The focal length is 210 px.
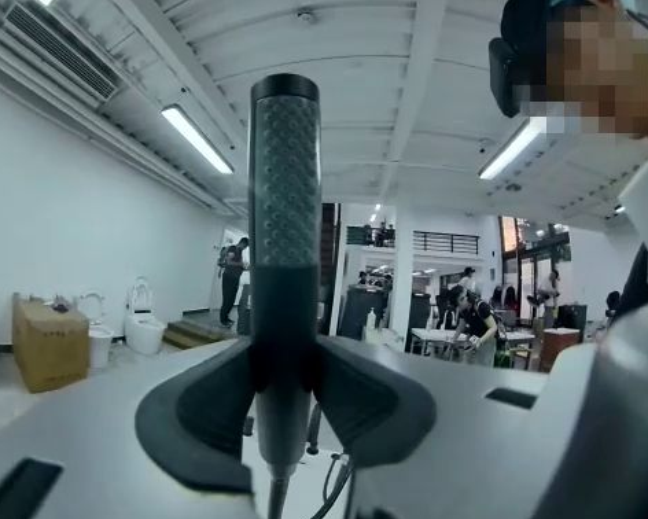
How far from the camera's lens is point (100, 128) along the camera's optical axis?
1.017 metres

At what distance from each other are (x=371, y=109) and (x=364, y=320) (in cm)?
262.4

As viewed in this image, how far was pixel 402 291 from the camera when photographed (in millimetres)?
2858

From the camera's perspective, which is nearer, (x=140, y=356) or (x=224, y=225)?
(x=140, y=356)

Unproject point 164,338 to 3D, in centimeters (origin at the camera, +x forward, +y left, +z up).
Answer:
(247.3, 235.8, -129.2)

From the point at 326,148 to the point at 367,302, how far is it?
2154 mm

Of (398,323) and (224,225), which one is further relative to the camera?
(224,225)

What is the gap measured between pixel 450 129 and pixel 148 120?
3230 mm

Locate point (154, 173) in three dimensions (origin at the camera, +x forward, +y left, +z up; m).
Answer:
(2.042, 2.263, 1.158)

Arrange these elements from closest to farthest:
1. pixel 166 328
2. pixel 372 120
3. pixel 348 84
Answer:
pixel 348 84, pixel 372 120, pixel 166 328

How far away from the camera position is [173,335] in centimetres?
260.8

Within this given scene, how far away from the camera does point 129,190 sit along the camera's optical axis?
1.812 meters

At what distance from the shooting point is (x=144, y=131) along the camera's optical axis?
1.622 meters

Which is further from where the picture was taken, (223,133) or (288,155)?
(223,133)

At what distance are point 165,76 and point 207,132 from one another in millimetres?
836

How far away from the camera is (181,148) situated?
2091 millimetres

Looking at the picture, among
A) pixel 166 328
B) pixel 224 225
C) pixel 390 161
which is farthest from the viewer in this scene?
pixel 224 225

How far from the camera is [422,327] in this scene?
2.920 metres

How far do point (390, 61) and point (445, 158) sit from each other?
1451 mm

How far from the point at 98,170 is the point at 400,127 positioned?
3.266 m

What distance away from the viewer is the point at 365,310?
9.949 feet

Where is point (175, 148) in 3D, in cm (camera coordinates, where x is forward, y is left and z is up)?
(207.1, 196.4, 150.2)

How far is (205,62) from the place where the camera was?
3.223 ft
